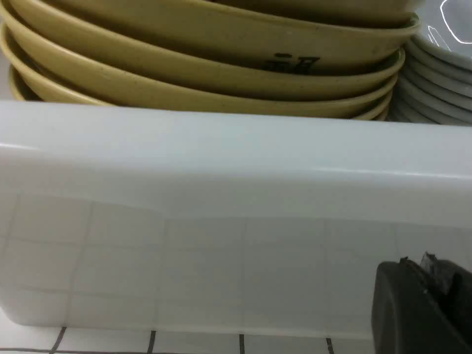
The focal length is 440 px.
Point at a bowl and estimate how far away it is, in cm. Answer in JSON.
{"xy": [219, 32], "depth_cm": 17.2}
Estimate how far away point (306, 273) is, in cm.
19.8
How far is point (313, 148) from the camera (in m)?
0.137
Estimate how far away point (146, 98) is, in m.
0.190
